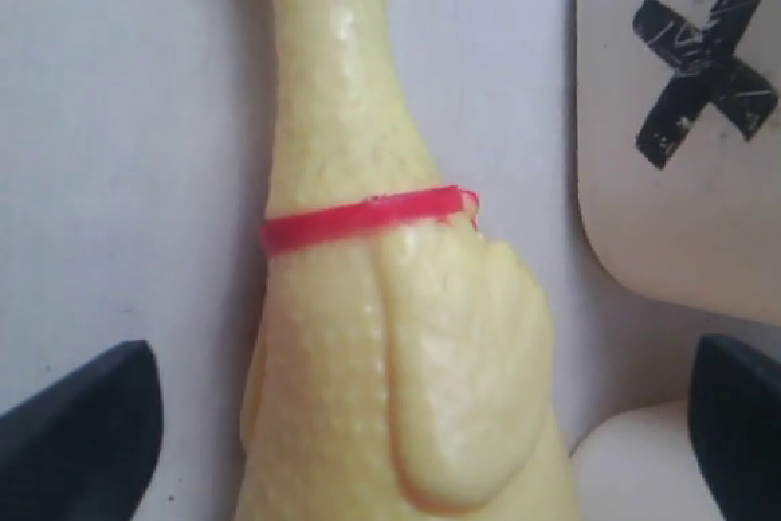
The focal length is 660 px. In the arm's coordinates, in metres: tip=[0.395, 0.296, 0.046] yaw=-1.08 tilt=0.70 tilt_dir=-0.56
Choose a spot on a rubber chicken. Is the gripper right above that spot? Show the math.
Rubber chicken: at (400, 437)
Spot straight below the gripper: (424, 383)
Gap right in the picture ~ -0.008 m
Gap up in the picture ~ -0.007 m
Picture right, in the arm's axes = (cos(yaw), sin(yaw)) = (cos(-1.08), sin(-1.08)) = (0.471, -0.882)
Picture up, in the arm's axes = (-sin(yaw), cos(yaw)) = (0.882, 0.471)
Move = gap right * picture right + gap up * picture up = -0.008 * (0.471, -0.882) + (-0.007) * (0.882, 0.471) = (-0.010, 0.004) m
New position = tip + move = (0.395, 0.296) + (-0.010, 0.004) = (0.385, 0.300) m
Distance to move = sqrt((-0.010)**2 + 0.004**2) = 0.011 m
Lined up (within 0.02 m)? 0.011 < 0.02, so yes
